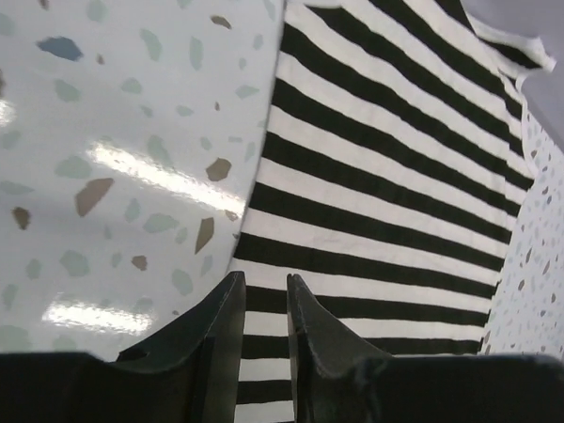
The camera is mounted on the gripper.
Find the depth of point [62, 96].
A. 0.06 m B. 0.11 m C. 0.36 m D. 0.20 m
D. 0.20 m
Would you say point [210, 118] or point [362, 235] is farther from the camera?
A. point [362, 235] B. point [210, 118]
A. point [362, 235]
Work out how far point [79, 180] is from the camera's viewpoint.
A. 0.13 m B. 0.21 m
B. 0.21 m
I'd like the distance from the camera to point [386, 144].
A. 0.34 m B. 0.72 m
A. 0.34 m
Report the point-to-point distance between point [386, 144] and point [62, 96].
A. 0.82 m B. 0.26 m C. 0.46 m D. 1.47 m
B. 0.26 m
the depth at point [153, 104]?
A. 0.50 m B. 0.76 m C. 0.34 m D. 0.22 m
D. 0.22 m
